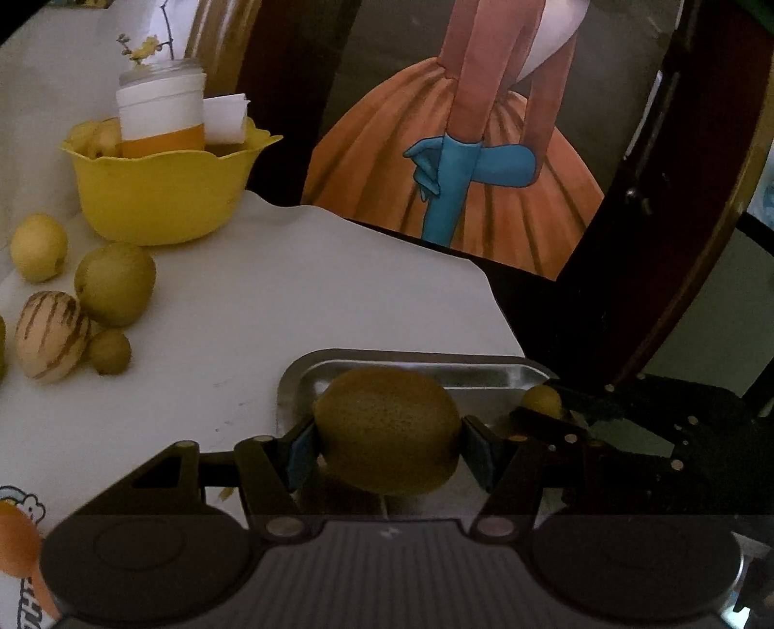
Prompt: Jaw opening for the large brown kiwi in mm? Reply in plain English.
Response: Maybe 55 millimeters.

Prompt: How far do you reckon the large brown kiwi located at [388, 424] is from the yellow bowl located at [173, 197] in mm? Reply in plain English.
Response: Estimated: 234 millimeters.

